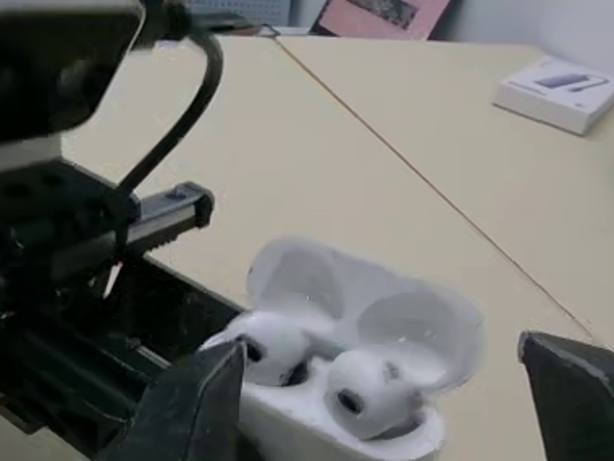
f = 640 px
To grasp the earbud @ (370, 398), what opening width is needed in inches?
around 0.7 inches

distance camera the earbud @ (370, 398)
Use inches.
around 4.3 inches

